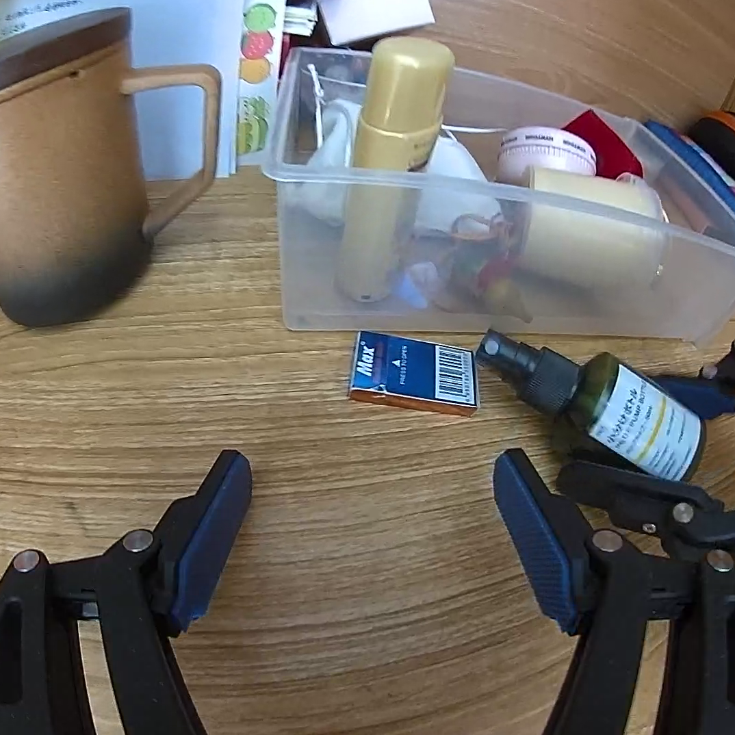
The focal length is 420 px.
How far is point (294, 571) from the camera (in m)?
0.111
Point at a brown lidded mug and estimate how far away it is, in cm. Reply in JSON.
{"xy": [46, 180], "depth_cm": 9.7}
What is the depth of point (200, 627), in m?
0.094
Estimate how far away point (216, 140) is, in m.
0.137
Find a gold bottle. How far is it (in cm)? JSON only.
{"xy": [392, 159], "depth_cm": 12.0}
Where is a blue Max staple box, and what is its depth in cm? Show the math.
Position in the image: (415, 371)
Edge pixels: (352, 364), (476, 384)
Apparent span = sqrt((476 - 352)^2 + (384 - 364)^2) = 126 px
Physical span: about 4.8 cm
Depth = focal length * physical span / apparent span = 420 * 4.8 / 126 = 16.0 cm
